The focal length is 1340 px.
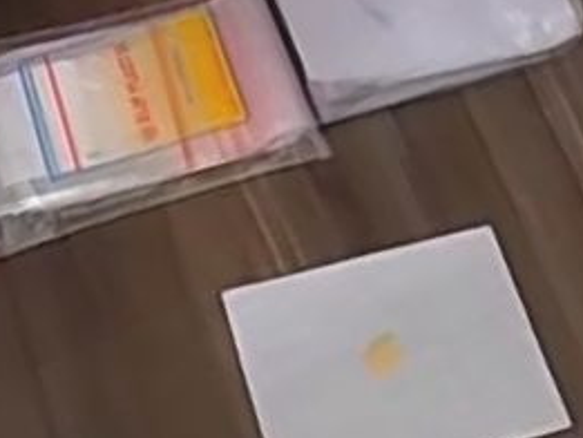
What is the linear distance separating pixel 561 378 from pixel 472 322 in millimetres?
38

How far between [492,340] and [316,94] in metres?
0.117

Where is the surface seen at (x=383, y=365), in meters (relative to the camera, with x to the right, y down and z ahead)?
(0.034, 0.056, 0.527)

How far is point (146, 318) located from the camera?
0.525 meters

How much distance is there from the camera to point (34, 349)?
1.707ft

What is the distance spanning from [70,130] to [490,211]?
17.3 cm

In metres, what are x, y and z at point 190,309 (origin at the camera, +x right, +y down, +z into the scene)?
(-0.039, 0.035, 0.528)

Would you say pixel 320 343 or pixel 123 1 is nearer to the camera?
pixel 320 343

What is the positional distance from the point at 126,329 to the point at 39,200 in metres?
0.065

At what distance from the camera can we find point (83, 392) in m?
0.517

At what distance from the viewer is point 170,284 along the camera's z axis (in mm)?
532

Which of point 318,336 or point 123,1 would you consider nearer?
point 318,336

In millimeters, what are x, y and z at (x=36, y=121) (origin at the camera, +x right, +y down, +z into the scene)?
(-105, -40, 548)

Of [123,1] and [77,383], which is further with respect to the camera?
[123,1]

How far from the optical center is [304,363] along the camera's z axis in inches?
20.68

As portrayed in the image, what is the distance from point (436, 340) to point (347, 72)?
109 millimetres

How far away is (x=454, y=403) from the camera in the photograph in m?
0.522

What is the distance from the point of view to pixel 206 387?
51.8 centimetres

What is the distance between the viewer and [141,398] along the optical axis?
51.6 centimetres

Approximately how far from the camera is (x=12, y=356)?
20.45 inches

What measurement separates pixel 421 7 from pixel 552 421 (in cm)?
16.4
